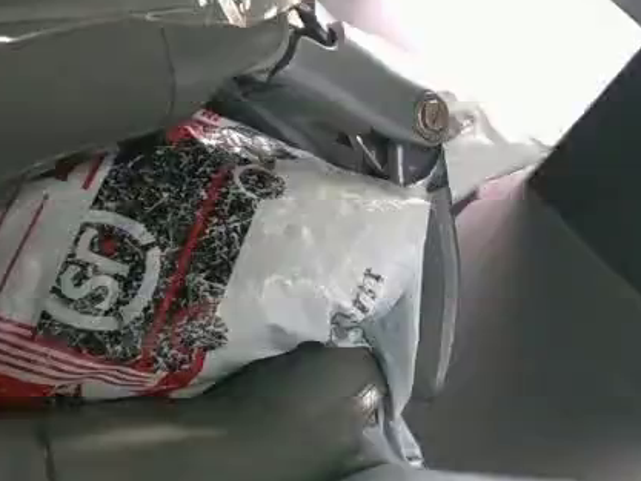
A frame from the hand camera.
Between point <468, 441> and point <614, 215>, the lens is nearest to point <468, 441>.
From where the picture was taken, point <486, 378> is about 19.4 cm away.
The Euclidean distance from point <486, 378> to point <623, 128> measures 11.9 cm.
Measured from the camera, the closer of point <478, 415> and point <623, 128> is point <478, 415>.
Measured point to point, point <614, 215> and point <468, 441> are 13.3 cm apart.
